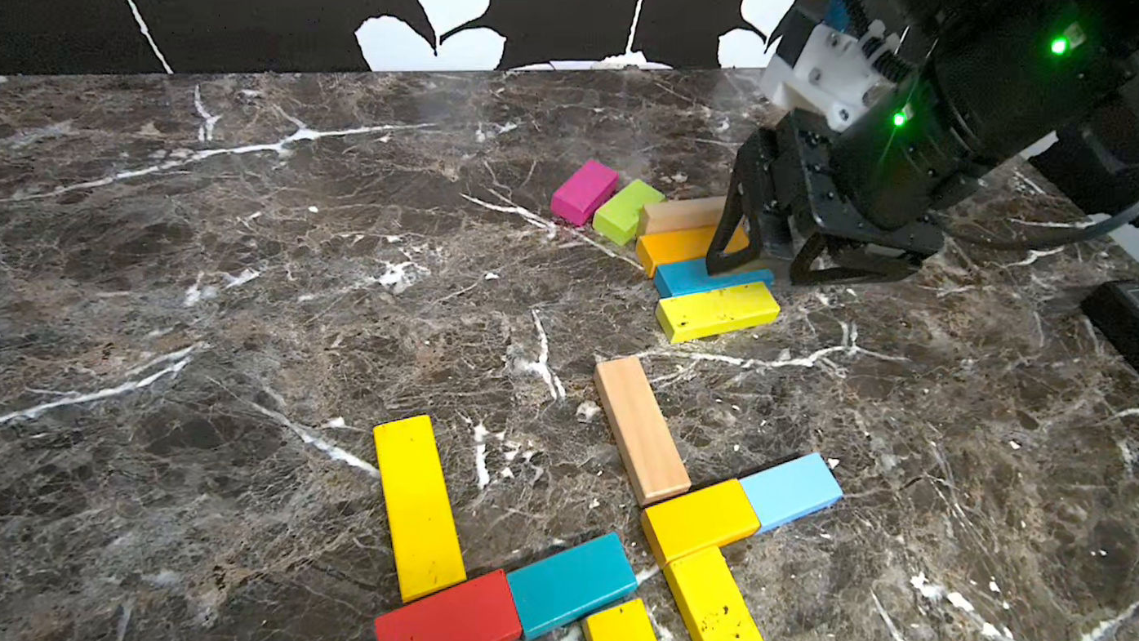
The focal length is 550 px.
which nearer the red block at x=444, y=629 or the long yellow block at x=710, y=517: red block
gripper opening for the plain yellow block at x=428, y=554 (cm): 3.0
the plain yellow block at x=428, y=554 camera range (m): 0.265
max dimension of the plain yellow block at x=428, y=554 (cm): 8.8
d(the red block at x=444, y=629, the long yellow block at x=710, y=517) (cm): 14.4
